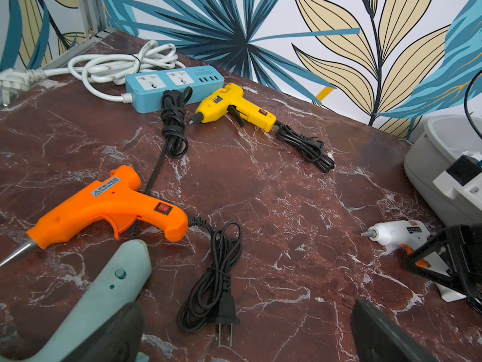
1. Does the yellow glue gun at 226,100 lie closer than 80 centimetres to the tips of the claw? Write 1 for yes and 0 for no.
1
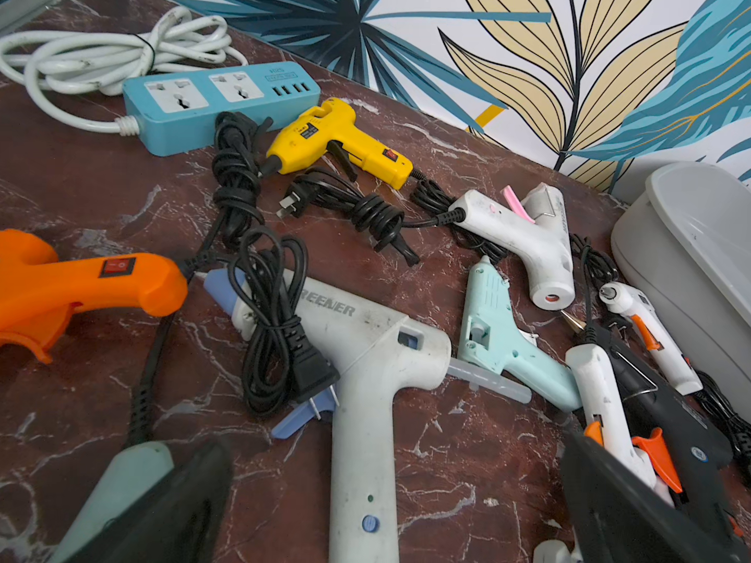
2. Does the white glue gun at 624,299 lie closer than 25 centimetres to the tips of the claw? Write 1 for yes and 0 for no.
0
